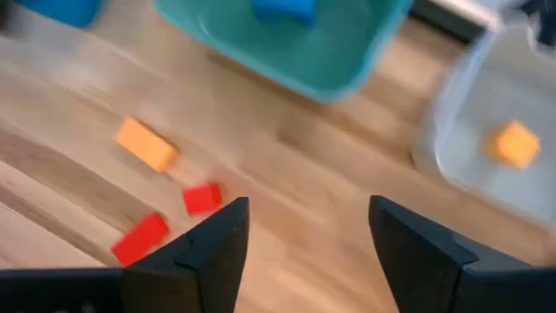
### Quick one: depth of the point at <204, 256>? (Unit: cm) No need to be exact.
6 cm

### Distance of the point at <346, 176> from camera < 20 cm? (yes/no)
no

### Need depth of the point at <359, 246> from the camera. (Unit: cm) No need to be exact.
31 cm

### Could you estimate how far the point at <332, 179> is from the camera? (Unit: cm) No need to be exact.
32 cm

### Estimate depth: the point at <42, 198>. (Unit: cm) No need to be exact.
34 cm

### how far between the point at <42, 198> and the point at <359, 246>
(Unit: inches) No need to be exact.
15 in

